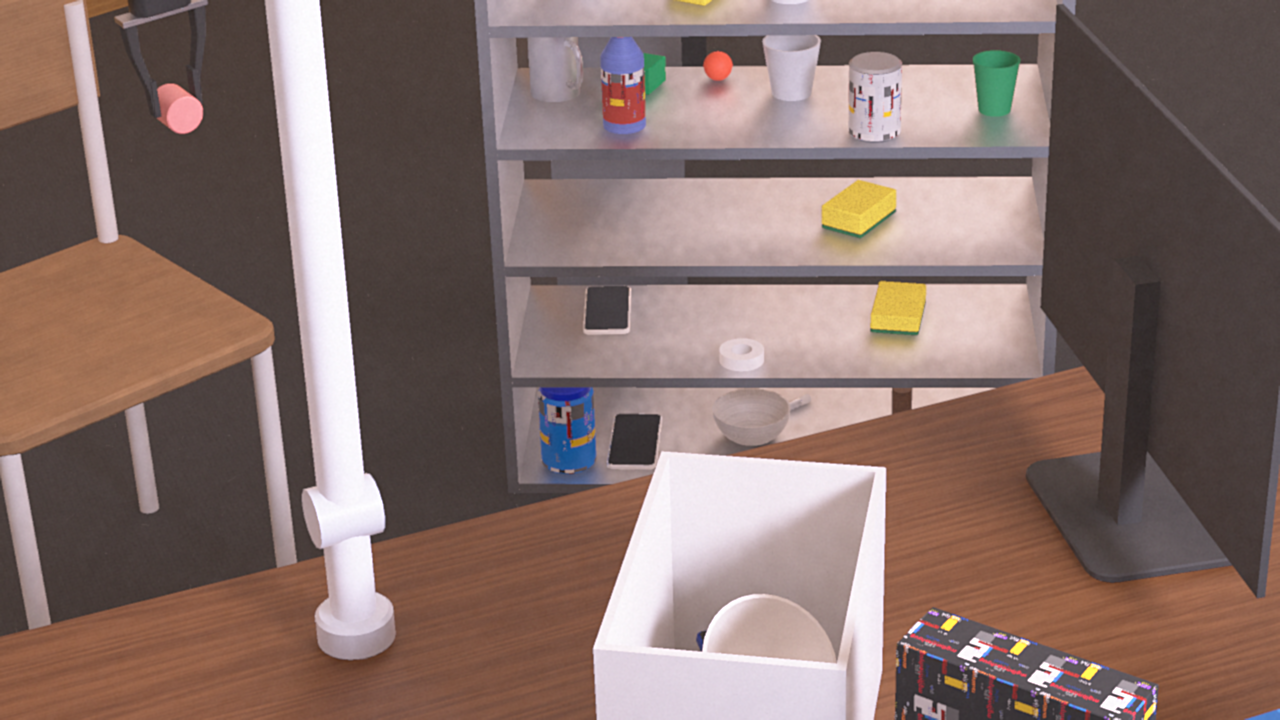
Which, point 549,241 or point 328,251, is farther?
point 549,241

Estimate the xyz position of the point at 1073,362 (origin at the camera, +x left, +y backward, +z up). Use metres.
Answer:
(-0.713, -4.106, -0.004)

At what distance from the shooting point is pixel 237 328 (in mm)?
3332

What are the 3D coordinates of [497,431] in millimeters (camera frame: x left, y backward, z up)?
(227, -3973, -114)

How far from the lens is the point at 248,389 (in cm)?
411.5

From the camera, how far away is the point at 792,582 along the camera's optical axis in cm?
226.1

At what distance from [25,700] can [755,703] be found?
739 millimetres

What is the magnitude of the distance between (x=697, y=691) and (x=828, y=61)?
3.41 meters

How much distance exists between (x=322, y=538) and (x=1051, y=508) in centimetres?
74.3

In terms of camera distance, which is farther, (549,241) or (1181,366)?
(549,241)

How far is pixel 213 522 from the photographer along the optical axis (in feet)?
12.36

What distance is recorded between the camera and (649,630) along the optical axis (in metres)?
2.18

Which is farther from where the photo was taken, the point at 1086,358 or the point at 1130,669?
the point at 1086,358

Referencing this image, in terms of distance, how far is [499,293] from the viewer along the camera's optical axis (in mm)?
3642

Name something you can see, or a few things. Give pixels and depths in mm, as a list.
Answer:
- monitor [1158, 331]: 2376 mm

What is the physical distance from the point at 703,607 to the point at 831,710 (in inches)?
13.83

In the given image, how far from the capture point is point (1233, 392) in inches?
87.29

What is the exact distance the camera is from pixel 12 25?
11.004ft
